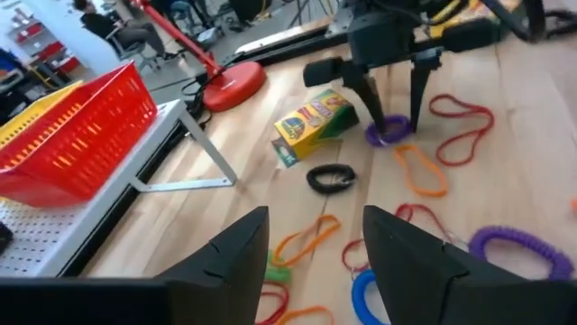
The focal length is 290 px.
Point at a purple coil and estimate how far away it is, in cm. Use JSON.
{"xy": [489, 233], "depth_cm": 21.5}
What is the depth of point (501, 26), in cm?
36.7
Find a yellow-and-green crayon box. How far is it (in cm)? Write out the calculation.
Location: (313, 125)
Edge pixels: (276, 149), (349, 103)
Apparent size = sqrt((349 - 276)^2 + (149 - 103)^2) = 86 px
True size: about 12.2 cm
Distance from the camera = focal length * true size / apparent size = 290 * 12.2 / 86 = 41.1 cm
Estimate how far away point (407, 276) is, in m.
0.074
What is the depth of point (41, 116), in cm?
30.8
